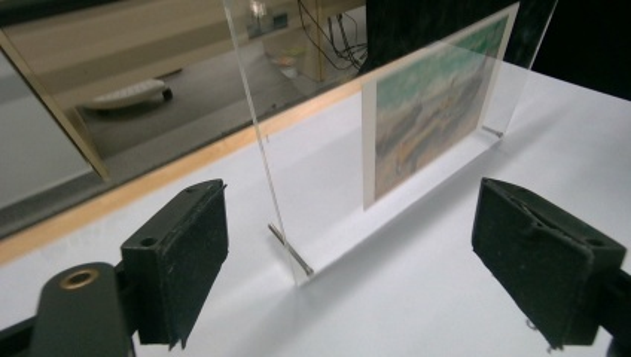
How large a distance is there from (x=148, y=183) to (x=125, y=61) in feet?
3.27

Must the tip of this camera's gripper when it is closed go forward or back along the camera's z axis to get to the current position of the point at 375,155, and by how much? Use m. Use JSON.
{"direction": "forward", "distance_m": 0.161}

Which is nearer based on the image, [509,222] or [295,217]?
[509,222]

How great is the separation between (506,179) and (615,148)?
0.512 feet

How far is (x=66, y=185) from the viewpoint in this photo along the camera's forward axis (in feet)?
4.09

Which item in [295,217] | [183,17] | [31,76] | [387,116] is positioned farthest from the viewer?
[183,17]

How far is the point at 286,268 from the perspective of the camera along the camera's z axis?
1.017 ft

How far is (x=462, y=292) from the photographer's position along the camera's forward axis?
11.08 inches

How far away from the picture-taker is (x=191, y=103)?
169.8 cm

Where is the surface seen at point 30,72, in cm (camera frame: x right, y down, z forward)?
(-91.5, -34.2, 102.8)

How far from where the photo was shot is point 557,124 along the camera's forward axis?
1.432 ft

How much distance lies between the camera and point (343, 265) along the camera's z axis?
0.31 meters

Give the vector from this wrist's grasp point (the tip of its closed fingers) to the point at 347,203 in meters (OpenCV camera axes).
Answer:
(0.021, 0.016, 0.200)

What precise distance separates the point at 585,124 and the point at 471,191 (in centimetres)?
22.1

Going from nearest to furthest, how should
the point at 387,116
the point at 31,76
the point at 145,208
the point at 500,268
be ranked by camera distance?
the point at 500,268, the point at 387,116, the point at 145,208, the point at 31,76

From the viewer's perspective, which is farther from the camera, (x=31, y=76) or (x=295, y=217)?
(x=31, y=76)

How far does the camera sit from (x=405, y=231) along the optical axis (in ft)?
1.08

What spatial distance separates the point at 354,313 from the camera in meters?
0.27

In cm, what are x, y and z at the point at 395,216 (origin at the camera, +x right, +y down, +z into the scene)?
(8.4, 4.0, 34.5)

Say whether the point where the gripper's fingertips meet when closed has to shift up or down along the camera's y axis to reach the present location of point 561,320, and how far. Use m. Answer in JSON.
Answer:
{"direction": "down", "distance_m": 0.023}

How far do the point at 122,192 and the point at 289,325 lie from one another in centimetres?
29.0

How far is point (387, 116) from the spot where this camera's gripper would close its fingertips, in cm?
16.2

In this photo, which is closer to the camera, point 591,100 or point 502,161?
point 502,161

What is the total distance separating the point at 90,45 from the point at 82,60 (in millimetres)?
58

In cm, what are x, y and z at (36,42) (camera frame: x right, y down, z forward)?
(-87.2, -42.6, 100.1)

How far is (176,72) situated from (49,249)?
1868 mm

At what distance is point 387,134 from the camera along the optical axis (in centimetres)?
27.1
